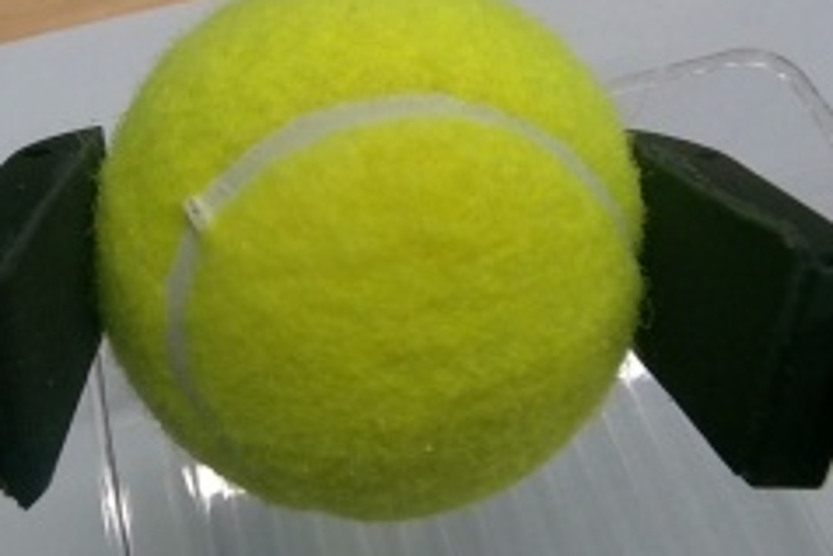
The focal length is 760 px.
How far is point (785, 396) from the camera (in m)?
0.079
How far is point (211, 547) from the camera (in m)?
0.195
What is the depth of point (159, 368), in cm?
9.1
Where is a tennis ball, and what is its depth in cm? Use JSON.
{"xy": [369, 222], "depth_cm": 7.9}
